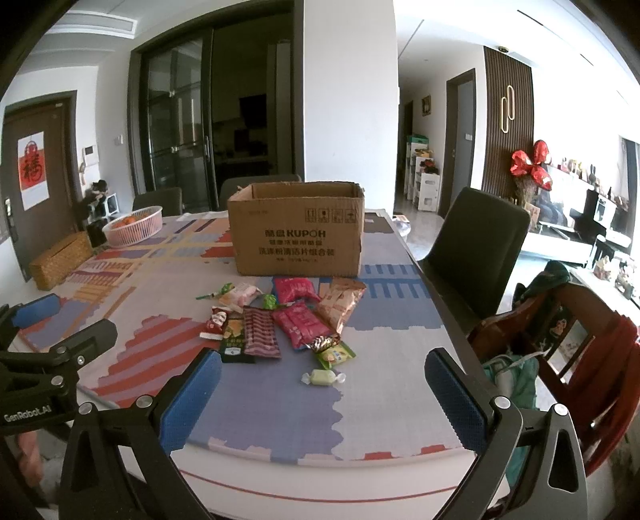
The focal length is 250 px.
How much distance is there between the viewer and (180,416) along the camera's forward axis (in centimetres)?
6.2

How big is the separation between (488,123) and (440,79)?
1.63 meters

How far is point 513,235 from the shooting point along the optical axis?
550 mm

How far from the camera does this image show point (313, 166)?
148.8 centimetres

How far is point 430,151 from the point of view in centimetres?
343.2

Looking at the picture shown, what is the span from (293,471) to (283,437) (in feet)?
0.12

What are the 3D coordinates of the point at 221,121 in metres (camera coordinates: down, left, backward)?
(-1.176, 0.780, -1.500)

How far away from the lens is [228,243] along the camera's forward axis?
0.61 metres

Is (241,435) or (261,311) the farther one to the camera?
(261,311)

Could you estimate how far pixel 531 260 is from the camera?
206.0 centimetres

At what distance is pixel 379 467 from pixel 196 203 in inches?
84.02

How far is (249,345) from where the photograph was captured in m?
0.28

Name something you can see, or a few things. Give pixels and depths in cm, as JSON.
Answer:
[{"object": "small pale green wrapped candy", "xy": [323, 377], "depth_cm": 25.4}, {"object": "striped maroon packet", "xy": [260, 332], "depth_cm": 30.9}, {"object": "dark green flat packet", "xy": [233, 340], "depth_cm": 30.0}, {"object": "tabletop", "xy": [280, 475], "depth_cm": 16.3}, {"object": "open brown cardboard box", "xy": [298, 231], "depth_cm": 40.5}]

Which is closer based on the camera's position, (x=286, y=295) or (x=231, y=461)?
(x=231, y=461)

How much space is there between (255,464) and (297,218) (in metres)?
0.35

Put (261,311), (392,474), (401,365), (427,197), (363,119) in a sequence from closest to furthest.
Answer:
(392,474), (401,365), (261,311), (363,119), (427,197)

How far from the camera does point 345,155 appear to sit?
143.9 cm

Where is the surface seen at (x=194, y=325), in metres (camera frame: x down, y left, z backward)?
(0.076, 0.199, -0.337)
